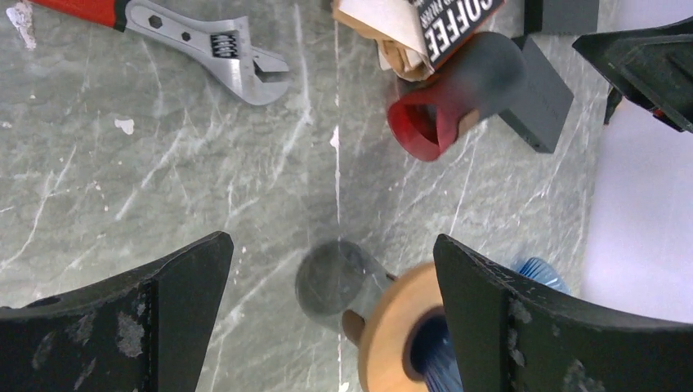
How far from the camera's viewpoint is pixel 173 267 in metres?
0.100

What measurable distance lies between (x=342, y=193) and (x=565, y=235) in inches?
20.17

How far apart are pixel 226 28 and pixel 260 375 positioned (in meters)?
0.317

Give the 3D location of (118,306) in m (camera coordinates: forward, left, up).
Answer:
(0.076, 0.049, -0.023)

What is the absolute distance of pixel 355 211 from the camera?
14.97 inches

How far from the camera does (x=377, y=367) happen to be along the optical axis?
0.766 ft

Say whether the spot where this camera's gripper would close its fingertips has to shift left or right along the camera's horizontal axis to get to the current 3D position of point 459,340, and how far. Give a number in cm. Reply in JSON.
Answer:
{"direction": "right", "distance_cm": 4.4}

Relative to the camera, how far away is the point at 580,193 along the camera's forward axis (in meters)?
0.665

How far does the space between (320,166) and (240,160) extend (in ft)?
0.260

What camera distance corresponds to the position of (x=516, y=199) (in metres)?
0.547

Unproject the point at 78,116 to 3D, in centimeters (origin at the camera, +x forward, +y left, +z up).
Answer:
(23.8, 18.2, 5.6)

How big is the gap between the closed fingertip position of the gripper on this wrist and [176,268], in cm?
6.4

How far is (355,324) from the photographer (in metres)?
0.282

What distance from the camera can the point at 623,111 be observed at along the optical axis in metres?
0.690

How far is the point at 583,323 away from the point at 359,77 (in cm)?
33.0

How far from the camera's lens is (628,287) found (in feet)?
2.351

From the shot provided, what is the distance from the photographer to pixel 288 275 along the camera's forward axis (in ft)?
1.142

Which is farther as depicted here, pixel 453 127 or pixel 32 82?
pixel 453 127

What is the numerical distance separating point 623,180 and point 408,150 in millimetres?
593

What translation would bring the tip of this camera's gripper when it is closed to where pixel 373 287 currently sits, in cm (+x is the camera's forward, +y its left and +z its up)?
(25.7, -3.9, -8.6)

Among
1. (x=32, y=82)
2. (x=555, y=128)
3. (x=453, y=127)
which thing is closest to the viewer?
(x=32, y=82)

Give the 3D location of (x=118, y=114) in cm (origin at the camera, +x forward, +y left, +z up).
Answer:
(25.0, 16.2, 6.0)

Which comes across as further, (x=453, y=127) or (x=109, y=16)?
(x=453, y=127)

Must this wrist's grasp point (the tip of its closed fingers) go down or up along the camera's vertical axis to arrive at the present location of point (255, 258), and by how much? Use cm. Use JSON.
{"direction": "down", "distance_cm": 3.8}

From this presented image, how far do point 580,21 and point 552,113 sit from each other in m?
0.143

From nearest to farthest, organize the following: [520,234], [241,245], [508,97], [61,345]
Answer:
1. [61,345]
2. [241,245]
3. [508,97]
4. [520,234]

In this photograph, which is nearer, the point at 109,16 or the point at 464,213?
the point at 109,16
